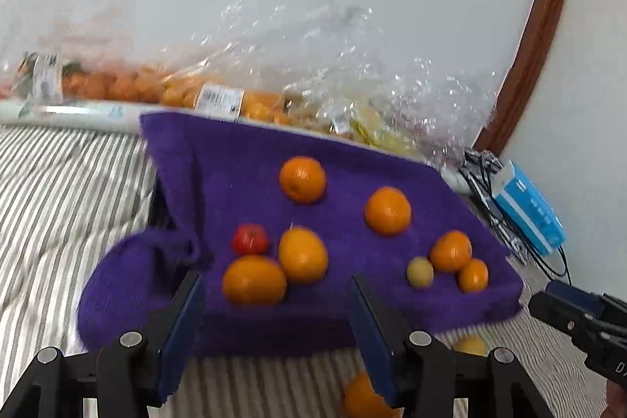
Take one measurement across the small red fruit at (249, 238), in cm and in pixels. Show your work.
Actual size ~ 2.5 cm
Endpoints: (231, 240), (268, 238)
Size in the image = sqrt((268 - 231)**2 + (240 - 238)**2) = 37 px
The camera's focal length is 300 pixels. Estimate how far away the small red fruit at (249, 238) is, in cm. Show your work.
Depth = focal length * actual size / size in the image = 300 * 2.5 / 37 = 20.3 cm
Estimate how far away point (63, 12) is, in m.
0.184
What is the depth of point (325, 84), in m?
0.378
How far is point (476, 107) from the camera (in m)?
0.461
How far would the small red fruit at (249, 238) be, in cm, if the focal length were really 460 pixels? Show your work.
Depth = focal length * actual size / size in the image = 460 * 2.5 / 37 = 31.1 cm
